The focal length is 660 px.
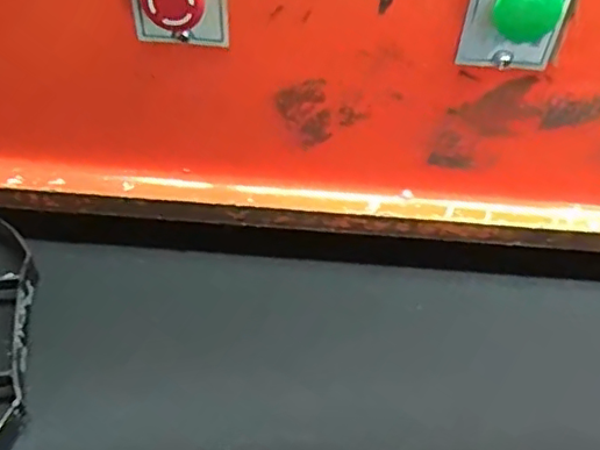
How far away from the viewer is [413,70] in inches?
17.88

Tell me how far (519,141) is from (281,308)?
0.253m

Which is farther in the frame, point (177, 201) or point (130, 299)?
point (130, 299)

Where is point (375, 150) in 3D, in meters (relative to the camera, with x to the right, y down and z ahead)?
(0.058, -0.057, 0.515)

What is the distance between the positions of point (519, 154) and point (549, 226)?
2.68 inches

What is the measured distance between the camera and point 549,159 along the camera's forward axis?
19.71 inches

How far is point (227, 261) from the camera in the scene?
23.68 inches

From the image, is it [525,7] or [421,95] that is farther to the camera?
[421,95]

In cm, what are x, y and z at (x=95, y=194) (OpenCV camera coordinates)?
(-16.2, -2.3, 53.0)

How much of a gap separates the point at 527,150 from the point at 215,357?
321 millimetres

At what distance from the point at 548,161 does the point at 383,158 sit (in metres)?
0.124

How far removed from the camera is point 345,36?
0.442m

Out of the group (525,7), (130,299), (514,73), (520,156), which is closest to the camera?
(525,7)

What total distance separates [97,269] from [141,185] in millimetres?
100

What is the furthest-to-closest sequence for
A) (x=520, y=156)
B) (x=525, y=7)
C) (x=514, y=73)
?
(x=520, y=156)
(x=514, y=73)
(x=525, y=7)

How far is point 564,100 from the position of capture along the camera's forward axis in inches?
18.21

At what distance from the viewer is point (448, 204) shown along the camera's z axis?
53.3 cm

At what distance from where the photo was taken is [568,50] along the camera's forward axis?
1.422 feet

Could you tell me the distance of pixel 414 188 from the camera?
0.531 meters

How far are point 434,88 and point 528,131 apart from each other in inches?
3.20

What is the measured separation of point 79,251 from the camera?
569mm

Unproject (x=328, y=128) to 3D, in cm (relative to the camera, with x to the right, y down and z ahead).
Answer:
(2.1, -7.1, 49.5)

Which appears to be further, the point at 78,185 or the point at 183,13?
the point at 78,185
